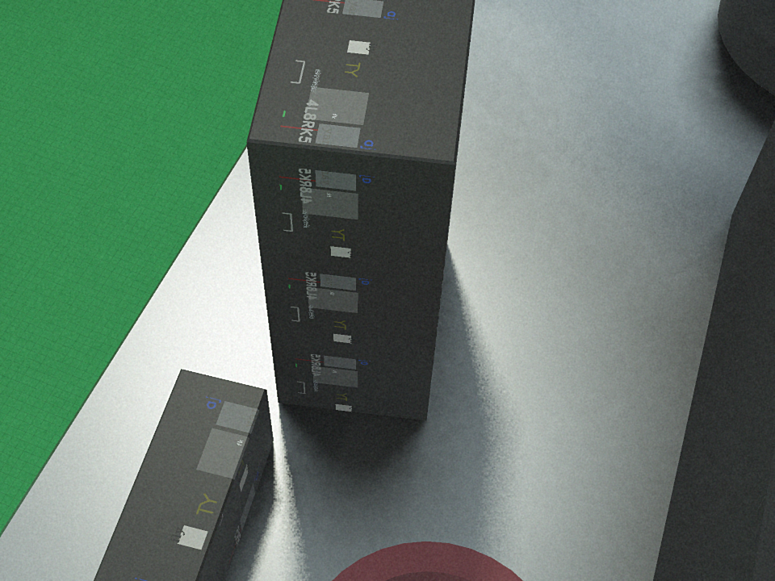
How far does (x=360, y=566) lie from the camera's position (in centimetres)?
43.0

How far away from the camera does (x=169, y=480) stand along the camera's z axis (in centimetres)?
42.4

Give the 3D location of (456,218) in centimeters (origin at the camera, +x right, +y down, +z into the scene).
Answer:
(3.4, -3.5, 55.3)

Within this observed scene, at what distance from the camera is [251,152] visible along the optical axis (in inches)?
14.01

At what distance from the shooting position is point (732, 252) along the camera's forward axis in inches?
20.13

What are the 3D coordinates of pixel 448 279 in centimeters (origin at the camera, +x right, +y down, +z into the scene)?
(2.9, -0.5, 53.3)

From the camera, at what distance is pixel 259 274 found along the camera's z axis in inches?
20.95

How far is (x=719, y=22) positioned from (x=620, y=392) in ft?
0.789

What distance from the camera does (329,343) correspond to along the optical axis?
0.447 meters

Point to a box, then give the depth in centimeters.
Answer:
[358, 195], 36.7 centimeters

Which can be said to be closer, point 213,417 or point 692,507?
point 692,507

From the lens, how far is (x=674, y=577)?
403 mm

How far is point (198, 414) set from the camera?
1.441 ft

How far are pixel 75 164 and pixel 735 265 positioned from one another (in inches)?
56.76

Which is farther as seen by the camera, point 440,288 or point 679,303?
point 679,303

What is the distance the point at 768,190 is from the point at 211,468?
0.802ft

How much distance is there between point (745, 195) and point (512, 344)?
0.424 feet

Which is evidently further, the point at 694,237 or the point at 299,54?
the point at 694,237
